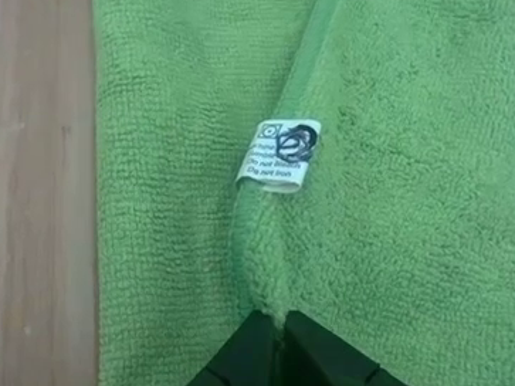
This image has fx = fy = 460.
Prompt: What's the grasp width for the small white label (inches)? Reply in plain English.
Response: It measures about 0.7 inches.

